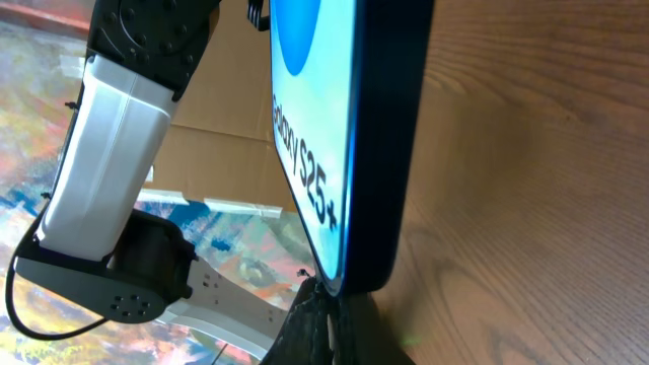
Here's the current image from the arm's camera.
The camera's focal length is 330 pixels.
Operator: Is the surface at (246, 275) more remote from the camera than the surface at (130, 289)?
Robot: Yep.
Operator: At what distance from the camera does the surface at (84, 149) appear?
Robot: About 22.1 cm.
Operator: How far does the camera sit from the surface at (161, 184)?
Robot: About 93.4 cm.
